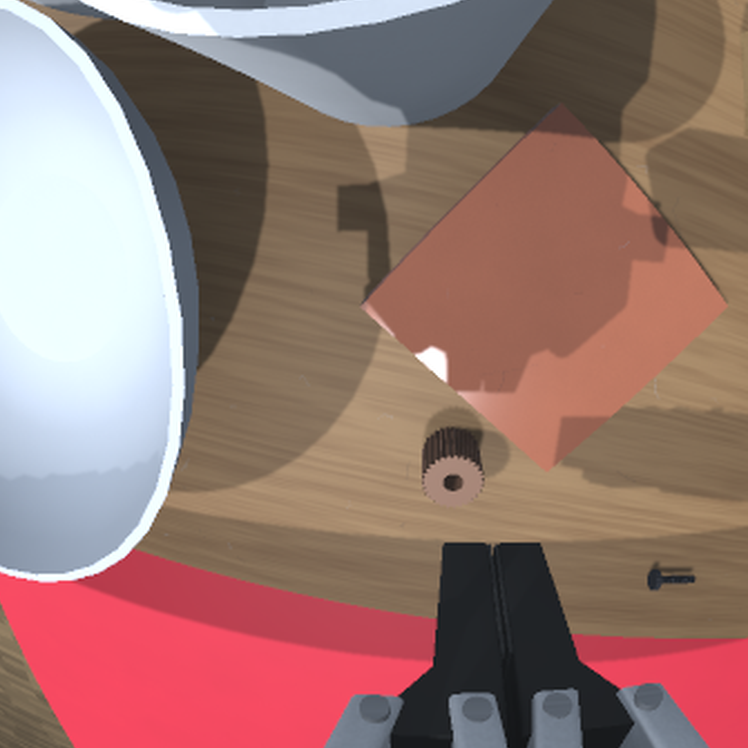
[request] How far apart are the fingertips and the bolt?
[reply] 5.3in
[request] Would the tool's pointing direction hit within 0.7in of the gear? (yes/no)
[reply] yes
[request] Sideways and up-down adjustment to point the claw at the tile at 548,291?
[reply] 0.9in to the right and 1.9in up
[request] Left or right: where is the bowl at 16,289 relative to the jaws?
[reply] left
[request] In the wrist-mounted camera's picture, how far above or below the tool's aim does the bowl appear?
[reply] 2.1in up
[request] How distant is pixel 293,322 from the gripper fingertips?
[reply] 4.1in
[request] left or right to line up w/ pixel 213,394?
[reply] left
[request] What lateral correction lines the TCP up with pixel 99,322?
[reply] 5.2in to the left
